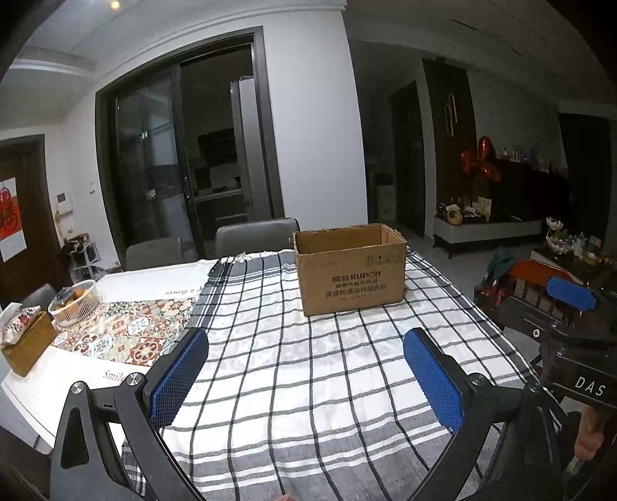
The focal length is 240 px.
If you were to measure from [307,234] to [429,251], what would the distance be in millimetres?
2343

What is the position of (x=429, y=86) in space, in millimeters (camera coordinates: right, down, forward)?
(1365, -1947, 1807)

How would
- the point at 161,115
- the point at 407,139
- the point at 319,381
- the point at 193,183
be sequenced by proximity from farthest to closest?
1. the point at 193,183
2. the point at 407,139
3. the point at 161,115
4. the point at 319,381

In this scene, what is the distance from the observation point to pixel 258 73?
3.963 feet

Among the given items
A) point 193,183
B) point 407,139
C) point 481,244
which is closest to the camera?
point 481,244

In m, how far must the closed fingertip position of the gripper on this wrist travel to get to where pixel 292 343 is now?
0.335

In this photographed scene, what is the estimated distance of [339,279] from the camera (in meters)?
0.477

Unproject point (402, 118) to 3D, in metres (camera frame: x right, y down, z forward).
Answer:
(1.368, -2.051, 2.717)

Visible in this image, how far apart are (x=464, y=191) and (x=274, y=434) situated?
298.2cm

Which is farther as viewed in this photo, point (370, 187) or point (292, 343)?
point (370, 187)

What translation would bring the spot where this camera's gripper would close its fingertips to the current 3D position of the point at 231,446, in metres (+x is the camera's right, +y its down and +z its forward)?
(-0.103, 0.220, 0.111)

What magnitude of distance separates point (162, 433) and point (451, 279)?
2239 mm

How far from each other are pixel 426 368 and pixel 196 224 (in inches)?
74.42

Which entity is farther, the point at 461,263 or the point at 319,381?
the point at 461,263

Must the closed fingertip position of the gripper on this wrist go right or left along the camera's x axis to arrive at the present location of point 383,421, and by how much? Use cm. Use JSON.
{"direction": "right", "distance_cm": 10.7}

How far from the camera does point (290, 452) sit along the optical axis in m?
0.235

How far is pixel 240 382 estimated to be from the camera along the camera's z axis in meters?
0.357

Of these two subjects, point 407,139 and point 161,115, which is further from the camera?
point 407,139

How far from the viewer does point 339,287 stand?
0.485m

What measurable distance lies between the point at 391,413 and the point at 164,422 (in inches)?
12.28

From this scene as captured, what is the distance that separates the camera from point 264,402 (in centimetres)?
31.7

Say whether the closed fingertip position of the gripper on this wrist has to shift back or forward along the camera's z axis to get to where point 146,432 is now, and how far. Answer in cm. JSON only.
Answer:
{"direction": "back", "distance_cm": 8.6}

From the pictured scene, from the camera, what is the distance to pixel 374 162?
11.476ft

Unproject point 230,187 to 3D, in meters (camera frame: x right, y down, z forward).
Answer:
(-1.229, -1.212, 3.596)

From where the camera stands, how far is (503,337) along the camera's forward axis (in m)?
0.334

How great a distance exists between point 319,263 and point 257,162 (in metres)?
1.393

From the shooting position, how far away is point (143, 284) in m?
0.769
